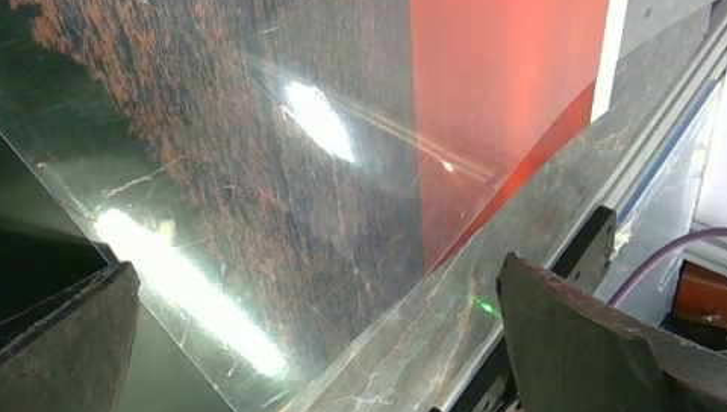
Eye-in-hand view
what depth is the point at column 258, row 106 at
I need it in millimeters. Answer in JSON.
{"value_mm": 158}

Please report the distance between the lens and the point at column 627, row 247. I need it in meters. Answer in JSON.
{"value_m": 0.507}

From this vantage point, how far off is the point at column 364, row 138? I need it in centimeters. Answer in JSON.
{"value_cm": 19.7}

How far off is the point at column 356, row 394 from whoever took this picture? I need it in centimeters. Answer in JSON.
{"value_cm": 26.9}

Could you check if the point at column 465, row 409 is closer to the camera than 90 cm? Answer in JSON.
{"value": true}

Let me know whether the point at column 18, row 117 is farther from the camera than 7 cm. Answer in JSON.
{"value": true}

